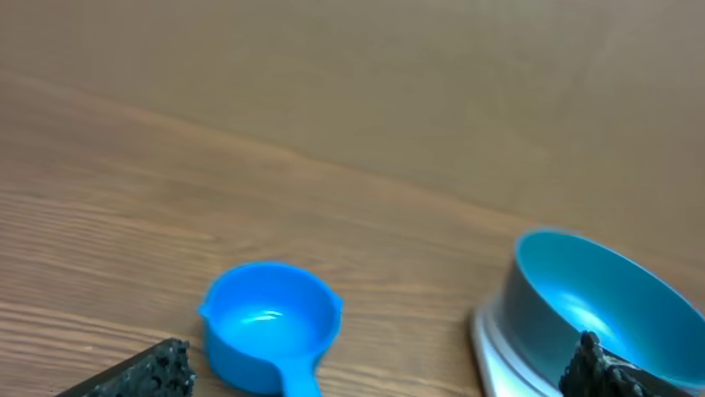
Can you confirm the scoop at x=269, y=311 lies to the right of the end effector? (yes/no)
no

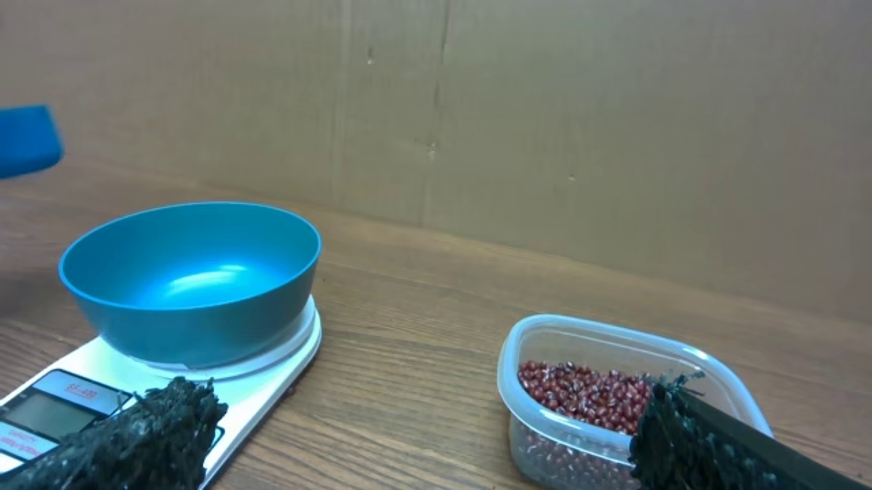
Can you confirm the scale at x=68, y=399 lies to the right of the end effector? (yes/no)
no

